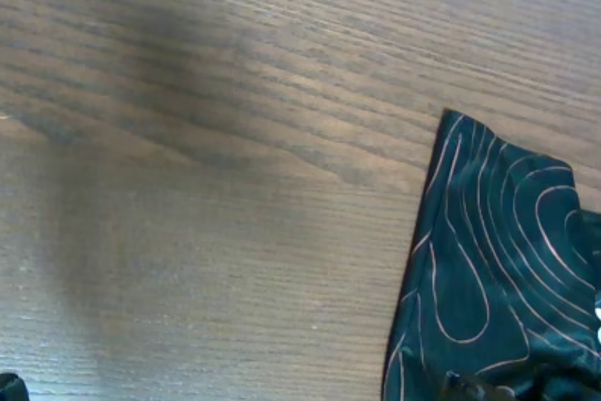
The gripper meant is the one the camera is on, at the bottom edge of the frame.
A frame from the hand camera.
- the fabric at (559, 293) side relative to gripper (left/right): Right
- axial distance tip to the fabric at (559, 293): 7 inches
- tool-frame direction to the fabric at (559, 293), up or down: Down
